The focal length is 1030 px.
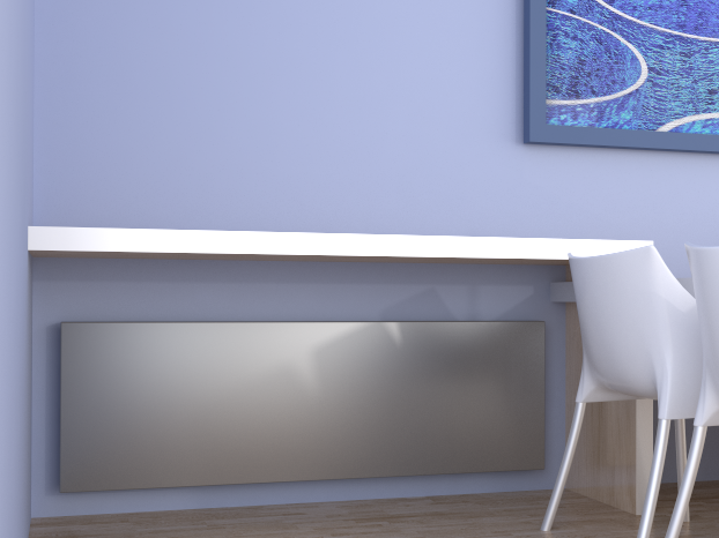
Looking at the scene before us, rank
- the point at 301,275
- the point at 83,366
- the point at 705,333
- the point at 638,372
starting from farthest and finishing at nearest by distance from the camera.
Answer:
the point at 301,275 → the point at 83,366 → the point at 638,372 → the point at 705,333

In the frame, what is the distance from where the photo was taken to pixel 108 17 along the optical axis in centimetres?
316

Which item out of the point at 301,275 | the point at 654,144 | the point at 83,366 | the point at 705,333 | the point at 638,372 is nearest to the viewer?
the point at 705,333

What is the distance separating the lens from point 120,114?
3164 mm

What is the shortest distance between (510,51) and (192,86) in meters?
1.10

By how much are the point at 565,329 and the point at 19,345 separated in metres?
2.02

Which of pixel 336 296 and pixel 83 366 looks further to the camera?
pixel 336 296

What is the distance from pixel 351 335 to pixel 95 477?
35.0 inches

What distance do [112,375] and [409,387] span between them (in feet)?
3.07

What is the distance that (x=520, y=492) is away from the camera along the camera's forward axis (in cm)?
347

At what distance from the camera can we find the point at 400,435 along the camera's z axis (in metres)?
3.30

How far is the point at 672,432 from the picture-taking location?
3668 millimetres

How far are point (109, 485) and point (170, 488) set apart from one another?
21cm

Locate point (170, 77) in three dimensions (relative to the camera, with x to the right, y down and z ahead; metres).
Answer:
(-0.59, -0.59, 3.21)

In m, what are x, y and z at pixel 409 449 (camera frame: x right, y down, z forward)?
(0.16, 0.59, 3.31)

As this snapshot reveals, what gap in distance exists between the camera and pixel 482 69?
3502 mm

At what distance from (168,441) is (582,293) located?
1.31 m

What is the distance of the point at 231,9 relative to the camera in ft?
10.7

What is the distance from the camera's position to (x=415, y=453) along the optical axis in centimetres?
331

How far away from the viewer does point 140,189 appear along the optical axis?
3.17m

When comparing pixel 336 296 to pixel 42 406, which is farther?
pixel 336 296

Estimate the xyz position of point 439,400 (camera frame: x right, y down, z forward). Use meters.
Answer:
(0.26, 0.43, 3.34)

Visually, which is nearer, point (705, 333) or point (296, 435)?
point (705, 333)
